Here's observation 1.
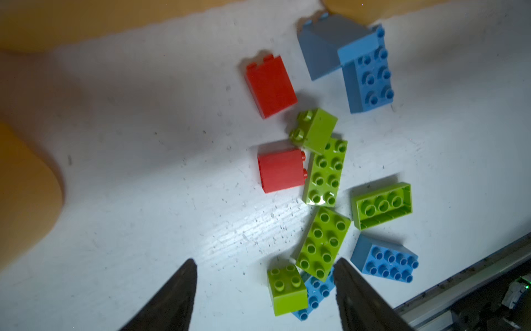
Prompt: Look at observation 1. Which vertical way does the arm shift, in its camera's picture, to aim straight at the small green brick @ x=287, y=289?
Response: down

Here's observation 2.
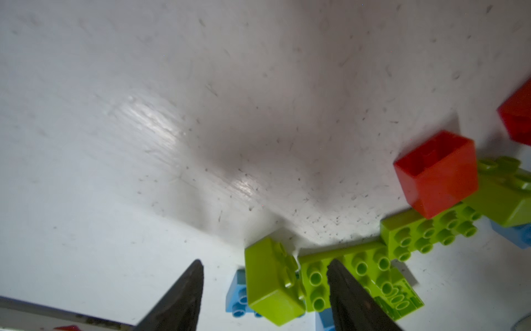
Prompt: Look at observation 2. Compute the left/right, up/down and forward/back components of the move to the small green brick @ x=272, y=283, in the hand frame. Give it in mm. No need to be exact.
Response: 5 right / 8 down / 2 back

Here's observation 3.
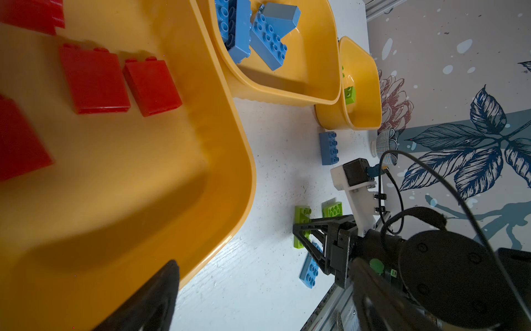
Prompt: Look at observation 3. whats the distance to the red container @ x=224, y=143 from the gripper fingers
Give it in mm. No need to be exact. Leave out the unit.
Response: 113

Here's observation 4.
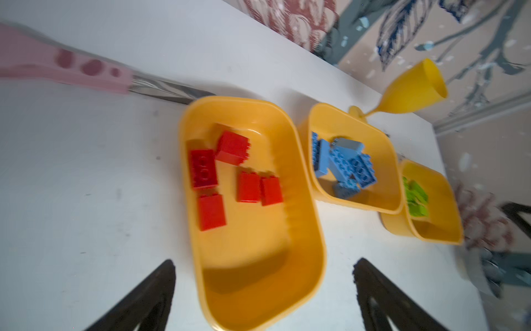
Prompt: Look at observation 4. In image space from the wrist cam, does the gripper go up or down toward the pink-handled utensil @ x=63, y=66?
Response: up

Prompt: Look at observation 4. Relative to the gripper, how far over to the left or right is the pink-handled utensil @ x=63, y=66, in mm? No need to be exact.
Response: 203 left

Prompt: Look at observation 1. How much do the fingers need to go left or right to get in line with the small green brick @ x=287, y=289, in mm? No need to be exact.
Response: 22 right

